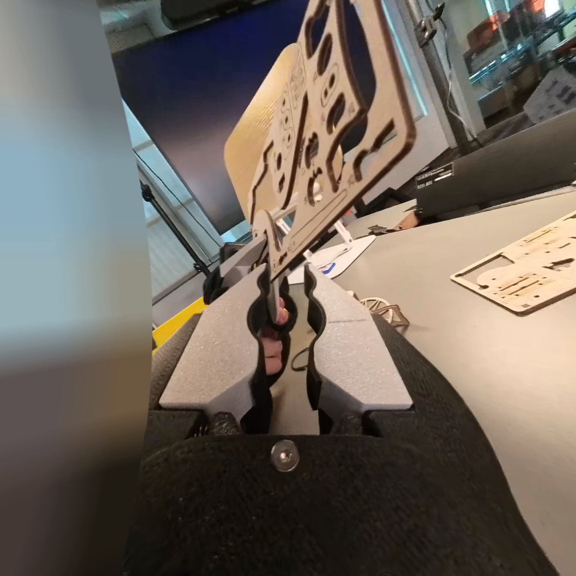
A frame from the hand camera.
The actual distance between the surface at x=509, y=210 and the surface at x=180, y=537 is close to 439 millimeters.
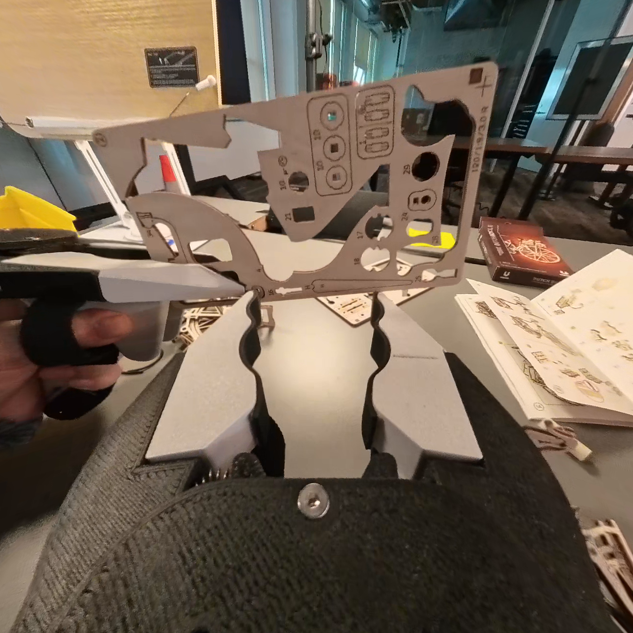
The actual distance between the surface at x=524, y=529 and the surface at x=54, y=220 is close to 412 millimeters.
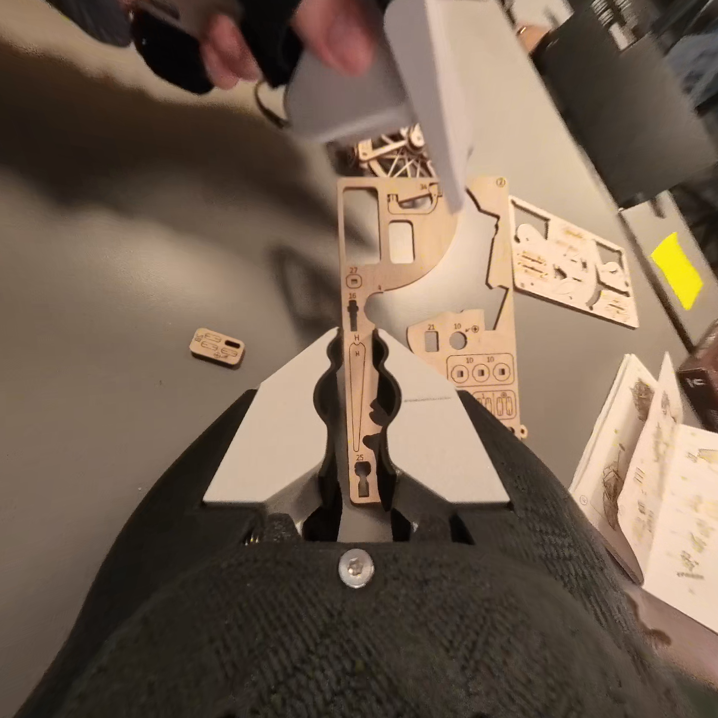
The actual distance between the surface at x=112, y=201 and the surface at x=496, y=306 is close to 240 millimeters.
